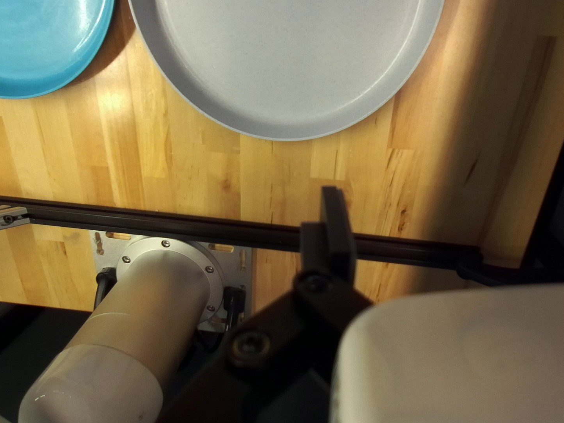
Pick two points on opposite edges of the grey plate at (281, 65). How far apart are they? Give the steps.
Real size ~ 21.4 cm
Edges: (161, 70), (413, 70)
Size in the image = 413 - 161 = 252 px
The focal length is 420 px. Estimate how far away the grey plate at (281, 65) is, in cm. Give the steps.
Distance from the camera = focal length * real size / size in the image = 420 * 21.4 / 252 = 35.7 cm
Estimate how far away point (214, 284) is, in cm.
47.9
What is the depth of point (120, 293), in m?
0.387
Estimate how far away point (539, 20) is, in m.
0.332
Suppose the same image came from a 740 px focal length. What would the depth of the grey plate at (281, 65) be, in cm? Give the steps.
Distance from the camera = focal length * real size / size in the image = 740 * 21.4 / 252 = 62.8 cm
